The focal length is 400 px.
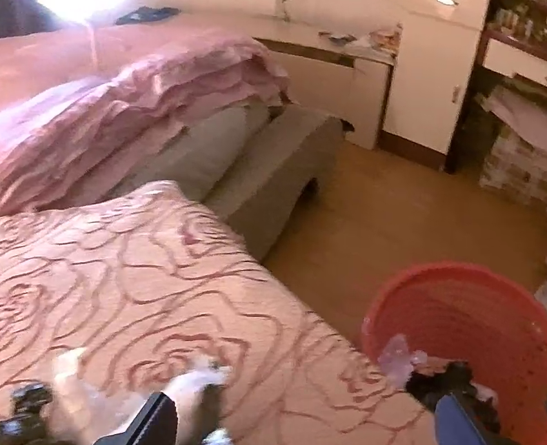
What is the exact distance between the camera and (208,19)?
1960 millimetres

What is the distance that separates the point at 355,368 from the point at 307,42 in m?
1.59

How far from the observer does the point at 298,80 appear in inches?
63.88

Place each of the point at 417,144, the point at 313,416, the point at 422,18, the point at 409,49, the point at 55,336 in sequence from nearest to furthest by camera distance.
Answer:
the point at 313,416 < the point at 55,336 < the point at 422,18 < the point at 409,49 < the point at 417,144

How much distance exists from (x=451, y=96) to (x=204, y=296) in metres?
1.36

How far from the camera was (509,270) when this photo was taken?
1099 mm

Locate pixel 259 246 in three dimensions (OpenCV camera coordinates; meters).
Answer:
(-0.036, 0.062, 1.046)

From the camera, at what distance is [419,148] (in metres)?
1.53

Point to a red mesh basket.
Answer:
(498,320)

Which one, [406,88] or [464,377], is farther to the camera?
[406,88]

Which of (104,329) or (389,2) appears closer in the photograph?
(104,329)

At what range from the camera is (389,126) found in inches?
61.06

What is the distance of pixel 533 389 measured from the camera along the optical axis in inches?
11.63

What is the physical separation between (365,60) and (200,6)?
1284 mm

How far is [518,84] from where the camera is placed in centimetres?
131.2

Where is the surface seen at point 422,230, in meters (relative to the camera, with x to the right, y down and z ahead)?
(0.484, 0.014, 1.238)

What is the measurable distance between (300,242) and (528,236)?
0.84m

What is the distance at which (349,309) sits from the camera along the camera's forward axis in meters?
0.99
